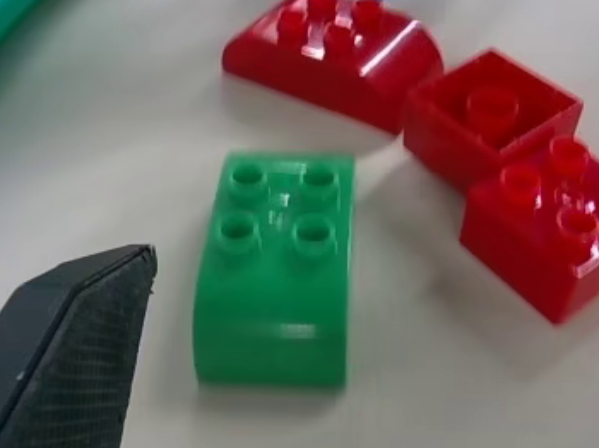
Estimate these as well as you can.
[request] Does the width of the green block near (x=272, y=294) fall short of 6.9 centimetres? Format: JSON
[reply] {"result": true}
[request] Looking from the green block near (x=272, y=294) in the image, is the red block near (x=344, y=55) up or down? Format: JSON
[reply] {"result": "up"}
